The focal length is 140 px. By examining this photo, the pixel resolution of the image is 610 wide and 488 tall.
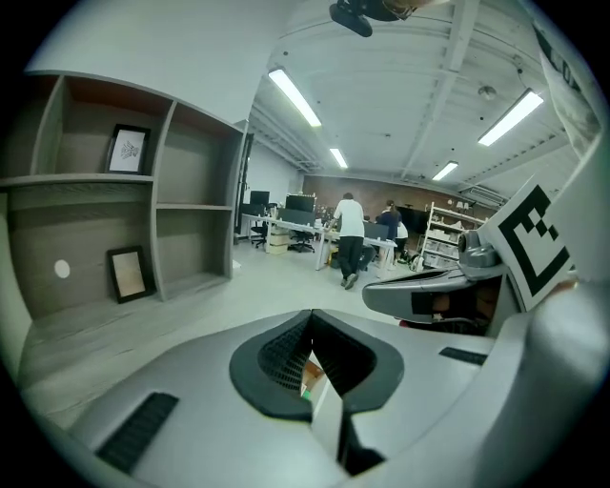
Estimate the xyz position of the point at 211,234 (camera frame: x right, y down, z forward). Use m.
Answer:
(-0.386, -0.028, 0.514)

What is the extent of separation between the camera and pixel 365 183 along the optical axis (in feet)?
14.293

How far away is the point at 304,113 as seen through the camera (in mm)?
1618

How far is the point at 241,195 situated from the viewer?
2719 millimetres

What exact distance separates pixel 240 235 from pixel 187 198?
327.1 cm

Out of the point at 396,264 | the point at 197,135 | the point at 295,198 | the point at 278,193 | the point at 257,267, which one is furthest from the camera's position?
the point at 278,193

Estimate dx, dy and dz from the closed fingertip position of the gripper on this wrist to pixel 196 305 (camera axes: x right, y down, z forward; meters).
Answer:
(-0.319, 0.126, 0.217)

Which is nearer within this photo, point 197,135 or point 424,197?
point 197,135

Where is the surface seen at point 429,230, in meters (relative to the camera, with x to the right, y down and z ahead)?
(3.585, -0.346, 3.495)

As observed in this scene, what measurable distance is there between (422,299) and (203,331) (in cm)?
40.0

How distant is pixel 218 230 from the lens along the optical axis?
50.5 cm

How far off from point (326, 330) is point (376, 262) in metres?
3.891

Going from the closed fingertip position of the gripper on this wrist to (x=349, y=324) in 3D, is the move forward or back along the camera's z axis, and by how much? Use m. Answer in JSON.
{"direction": "back", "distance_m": 0.030}

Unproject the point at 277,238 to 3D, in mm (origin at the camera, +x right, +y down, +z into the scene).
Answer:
(-608, -65, 2916)

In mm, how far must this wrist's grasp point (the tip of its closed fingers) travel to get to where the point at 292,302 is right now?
363

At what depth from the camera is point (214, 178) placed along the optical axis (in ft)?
1.538

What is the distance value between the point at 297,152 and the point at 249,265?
11.206 ft

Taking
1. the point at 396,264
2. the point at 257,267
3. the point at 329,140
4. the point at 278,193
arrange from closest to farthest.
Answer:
the point at 257,267 → the point at 329,140 → the point at 396,264 → the point at 278,193

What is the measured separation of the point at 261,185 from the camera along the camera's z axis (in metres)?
3.593

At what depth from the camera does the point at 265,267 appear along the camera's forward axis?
2.263 metres

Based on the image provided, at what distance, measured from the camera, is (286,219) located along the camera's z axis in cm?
266.6

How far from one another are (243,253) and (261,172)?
217.7cm

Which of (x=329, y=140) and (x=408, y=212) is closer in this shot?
(x=329, y=140)

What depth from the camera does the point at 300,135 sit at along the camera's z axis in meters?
2.899

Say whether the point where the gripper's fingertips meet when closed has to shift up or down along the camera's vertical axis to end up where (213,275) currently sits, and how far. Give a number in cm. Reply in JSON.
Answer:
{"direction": "down", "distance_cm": 8.1}

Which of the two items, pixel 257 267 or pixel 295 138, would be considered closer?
pixel 257 267

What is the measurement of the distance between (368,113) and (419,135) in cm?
106.5
